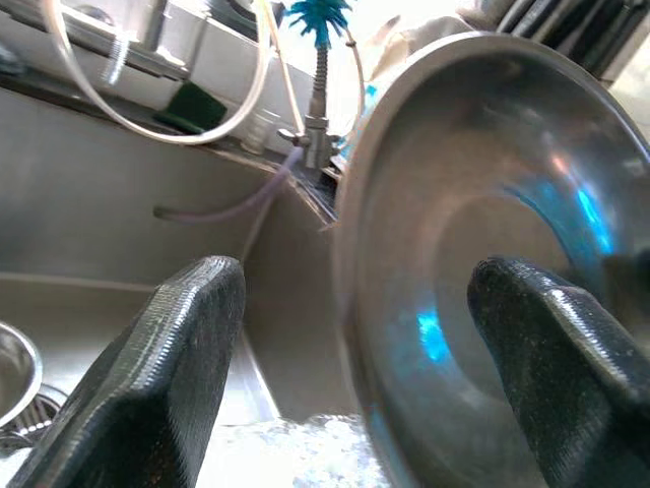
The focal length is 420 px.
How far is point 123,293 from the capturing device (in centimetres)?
54.1

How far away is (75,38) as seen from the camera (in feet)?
1.299

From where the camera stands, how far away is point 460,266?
157 millimetres

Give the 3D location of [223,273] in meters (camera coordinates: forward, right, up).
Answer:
(0.089, -0.023, -0.007)

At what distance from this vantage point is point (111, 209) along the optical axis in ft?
1.616

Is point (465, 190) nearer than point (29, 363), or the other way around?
point (465, 190)

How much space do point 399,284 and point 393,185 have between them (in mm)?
34

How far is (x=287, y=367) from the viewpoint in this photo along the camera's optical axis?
487mm

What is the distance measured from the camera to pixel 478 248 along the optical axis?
164 millimetres

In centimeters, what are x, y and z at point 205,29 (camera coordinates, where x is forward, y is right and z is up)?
(46.6, -14.2, 24.6)

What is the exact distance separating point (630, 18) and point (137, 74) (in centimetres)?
53.2

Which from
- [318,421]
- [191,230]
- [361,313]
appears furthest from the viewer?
[191,230]

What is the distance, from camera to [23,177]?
1.418ft

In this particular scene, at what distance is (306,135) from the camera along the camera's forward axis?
41.8 cm

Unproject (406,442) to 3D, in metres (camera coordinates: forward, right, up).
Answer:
(0.112, 0.022, -0.056)

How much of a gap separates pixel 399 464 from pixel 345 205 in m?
0.069

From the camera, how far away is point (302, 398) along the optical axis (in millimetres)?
456

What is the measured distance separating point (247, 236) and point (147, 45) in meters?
0.274

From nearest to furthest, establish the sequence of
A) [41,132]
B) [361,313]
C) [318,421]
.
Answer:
[361,313]
[318,421]
[41,132]

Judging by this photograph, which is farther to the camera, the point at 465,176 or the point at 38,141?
the point at 38,141

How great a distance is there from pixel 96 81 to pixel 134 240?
0.193m

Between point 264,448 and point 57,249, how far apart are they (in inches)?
18.48

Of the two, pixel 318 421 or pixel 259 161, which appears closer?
pixel 318 421
